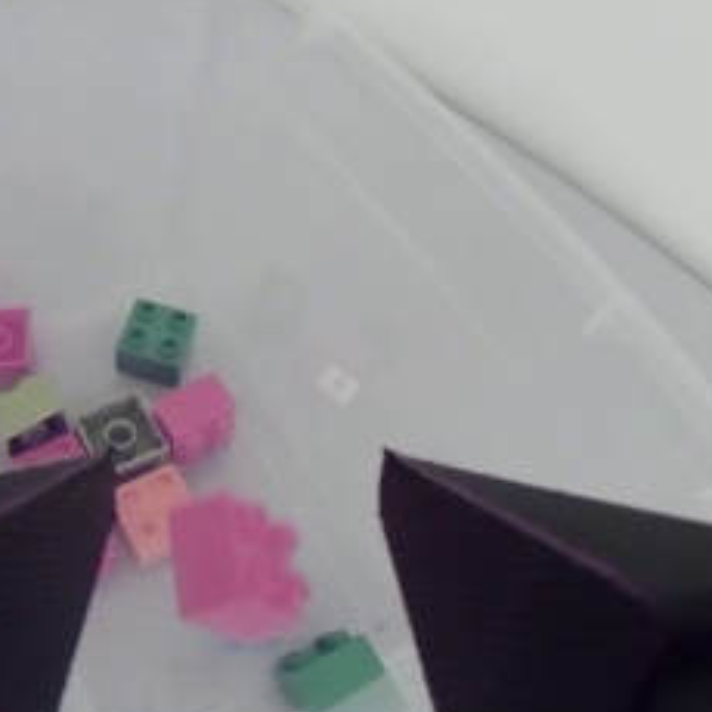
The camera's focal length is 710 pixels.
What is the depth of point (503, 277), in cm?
20.3
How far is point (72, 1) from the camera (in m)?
0.256
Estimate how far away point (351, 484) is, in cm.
31.4
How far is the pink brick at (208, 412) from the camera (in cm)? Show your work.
Actual size ≈ 3.2 cm
Edges: (166, 433), (233, 401)
Size in pixels = √((233 − 166)² + (433 − 401)²) = 74 px
Depth = focal length × actual size ÷ size in pixels = 710 × 3.2 ÷ 74 = 30.7 cm
